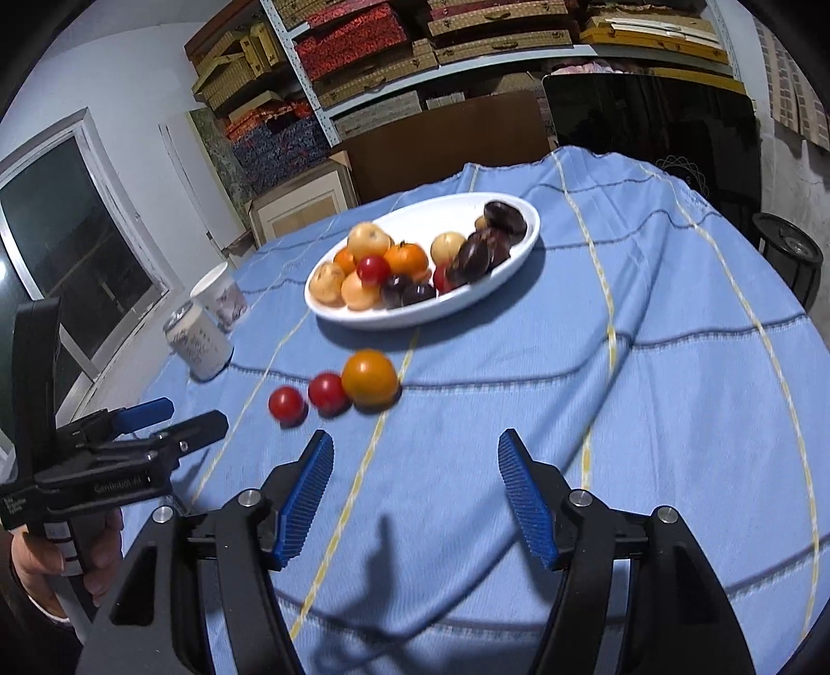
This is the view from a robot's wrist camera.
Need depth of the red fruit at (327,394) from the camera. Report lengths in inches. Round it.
about 9 inches
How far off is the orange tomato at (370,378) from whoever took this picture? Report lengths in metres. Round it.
about 0.20 metres
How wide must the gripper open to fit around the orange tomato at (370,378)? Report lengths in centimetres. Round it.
about 4 centimetres
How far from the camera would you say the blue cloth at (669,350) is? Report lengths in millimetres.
about 162 millimetres
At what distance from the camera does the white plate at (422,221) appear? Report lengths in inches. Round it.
about 16 inches
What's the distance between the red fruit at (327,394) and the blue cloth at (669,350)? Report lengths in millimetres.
about 238 millimetres
